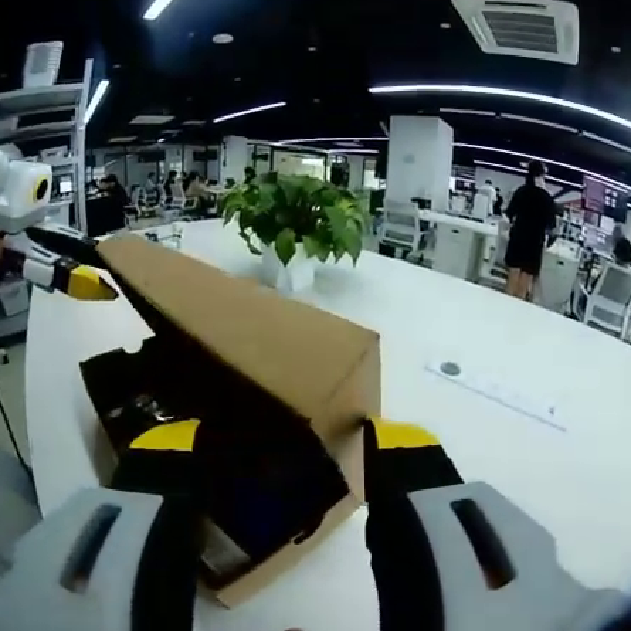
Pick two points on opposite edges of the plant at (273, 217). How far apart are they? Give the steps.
True span ≈ 34.3 cm
Edge pixels: (222, 213), (363, 226)
Span in the image = sqrt((363 - 222)^2 + (226 - 213)^2) = 142 px
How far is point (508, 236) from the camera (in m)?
2.198
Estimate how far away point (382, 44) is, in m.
2.384
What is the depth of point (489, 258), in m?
2.595
